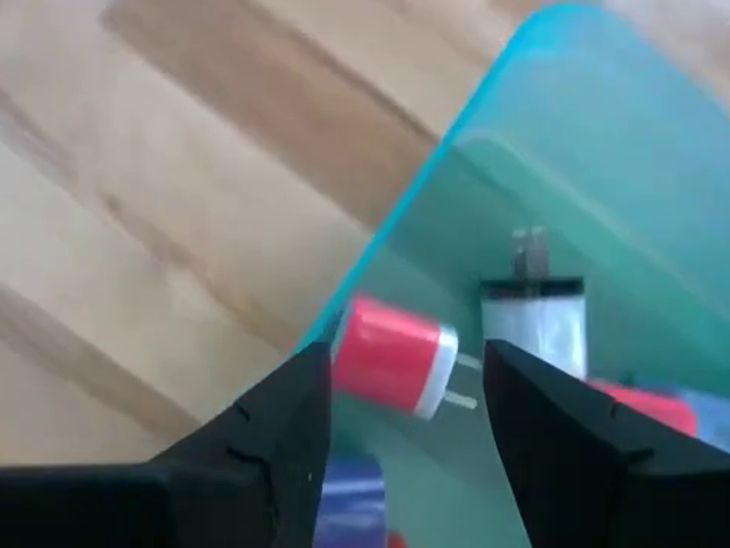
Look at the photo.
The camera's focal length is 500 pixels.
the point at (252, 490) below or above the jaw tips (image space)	Below
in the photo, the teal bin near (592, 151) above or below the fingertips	Above
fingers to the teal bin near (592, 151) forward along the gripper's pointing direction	4 inches
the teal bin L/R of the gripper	Right
